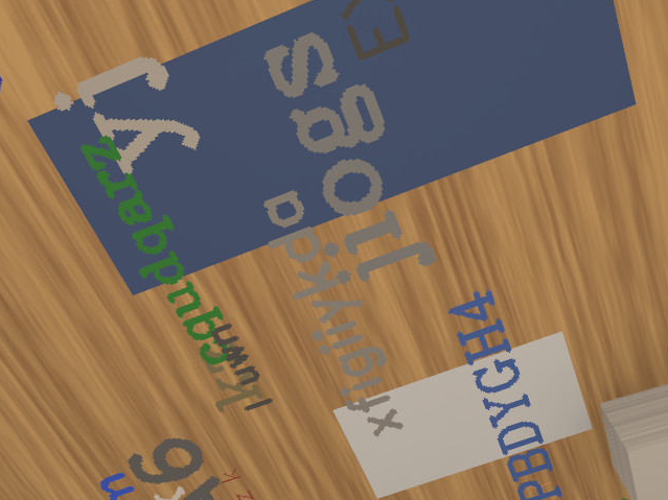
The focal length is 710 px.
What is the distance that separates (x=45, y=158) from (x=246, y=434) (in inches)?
5.11

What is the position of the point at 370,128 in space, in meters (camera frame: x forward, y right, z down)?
(0.233, 0.012, -0.040)

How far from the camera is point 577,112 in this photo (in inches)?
9.14

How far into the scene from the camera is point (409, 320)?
0.264 metres

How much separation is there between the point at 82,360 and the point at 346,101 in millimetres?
138

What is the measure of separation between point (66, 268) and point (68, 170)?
3.7cm

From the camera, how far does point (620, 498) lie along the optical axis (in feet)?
1.001

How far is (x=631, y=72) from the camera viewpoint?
0.745ft

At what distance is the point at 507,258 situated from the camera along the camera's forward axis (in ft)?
0.835

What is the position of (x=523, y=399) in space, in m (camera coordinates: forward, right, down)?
(0.281, 0.075, 0.059)

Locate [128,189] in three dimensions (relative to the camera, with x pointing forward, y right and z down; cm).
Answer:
(24.0, -6.9, -2.0)

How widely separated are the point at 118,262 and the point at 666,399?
0.694 ft

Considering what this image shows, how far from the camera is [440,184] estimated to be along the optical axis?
242mm

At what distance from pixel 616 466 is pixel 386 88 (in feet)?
0.599

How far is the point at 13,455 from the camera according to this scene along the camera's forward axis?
287mm

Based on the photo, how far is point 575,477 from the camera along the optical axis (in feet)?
0.982

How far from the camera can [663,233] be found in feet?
0.826
